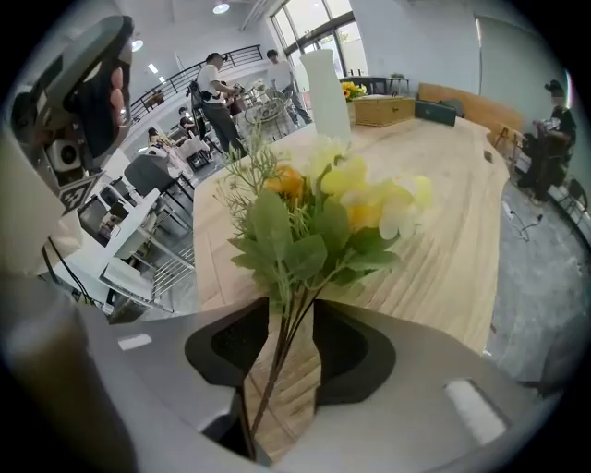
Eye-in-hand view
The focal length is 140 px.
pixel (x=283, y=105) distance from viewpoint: 52.1 inches
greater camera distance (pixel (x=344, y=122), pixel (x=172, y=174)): pixel (x=172, y=174)
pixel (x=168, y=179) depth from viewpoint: 40.4 inches
